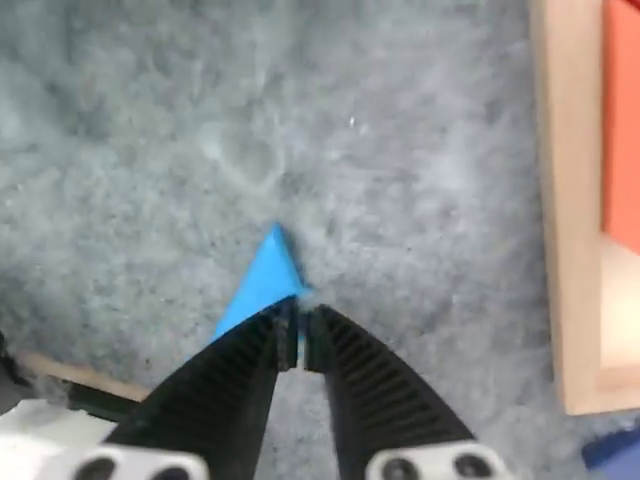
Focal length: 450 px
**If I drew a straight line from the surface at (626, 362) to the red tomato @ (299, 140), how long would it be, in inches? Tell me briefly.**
I can't spot any red tomato.

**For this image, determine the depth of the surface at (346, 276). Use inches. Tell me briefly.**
It's about 5.0 inches away.

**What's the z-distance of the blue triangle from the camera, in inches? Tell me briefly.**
5.0 inches or so.

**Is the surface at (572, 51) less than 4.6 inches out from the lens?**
yes

